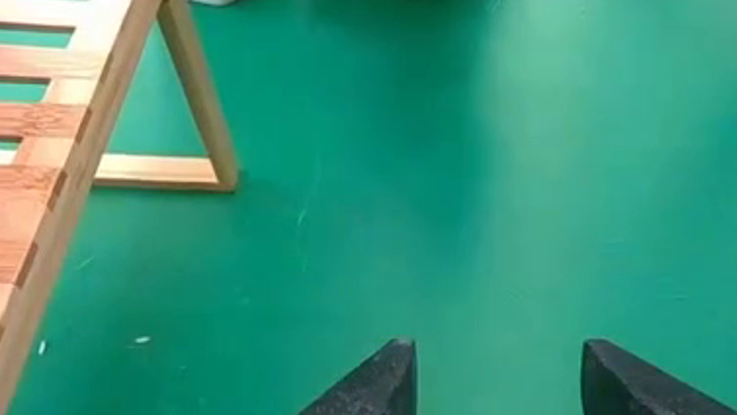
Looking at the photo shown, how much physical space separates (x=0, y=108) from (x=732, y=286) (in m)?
0.379

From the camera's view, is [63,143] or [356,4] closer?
[63,143]

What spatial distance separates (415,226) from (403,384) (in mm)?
314

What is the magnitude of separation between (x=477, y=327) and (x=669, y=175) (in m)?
0.179

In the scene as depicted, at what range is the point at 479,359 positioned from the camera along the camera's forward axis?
13.58 inches

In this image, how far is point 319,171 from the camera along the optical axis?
42.7cm

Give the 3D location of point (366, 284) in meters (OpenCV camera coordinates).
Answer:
(0.000, 0.046, 0.376)

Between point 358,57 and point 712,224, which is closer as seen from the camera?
point 712,224

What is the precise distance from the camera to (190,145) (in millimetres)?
443

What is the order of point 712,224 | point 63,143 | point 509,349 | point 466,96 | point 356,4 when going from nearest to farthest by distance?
point 63,143 < point 509,349 < point 712,224 < point 466,96 < point 356,4

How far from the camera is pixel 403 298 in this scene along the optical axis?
0.369 metres

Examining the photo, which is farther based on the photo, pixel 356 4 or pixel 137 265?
pixel 356 4

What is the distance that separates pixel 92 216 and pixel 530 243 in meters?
0.272

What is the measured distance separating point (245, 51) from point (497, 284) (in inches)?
10.37

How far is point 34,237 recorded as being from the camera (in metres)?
0.199

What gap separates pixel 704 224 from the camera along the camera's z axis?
391 millimetres

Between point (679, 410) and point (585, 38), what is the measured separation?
0.474 m

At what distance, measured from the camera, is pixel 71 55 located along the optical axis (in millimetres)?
244

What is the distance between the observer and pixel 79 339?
0.366m

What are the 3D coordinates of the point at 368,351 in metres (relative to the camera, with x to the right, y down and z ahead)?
(0.001, 0.081, 0.352)

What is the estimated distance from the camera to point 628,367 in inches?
3.45

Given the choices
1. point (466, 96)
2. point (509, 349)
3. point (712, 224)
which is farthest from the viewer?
point (466, 96)

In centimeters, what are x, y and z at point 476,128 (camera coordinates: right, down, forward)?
(7.7, -5.5, 44.5)
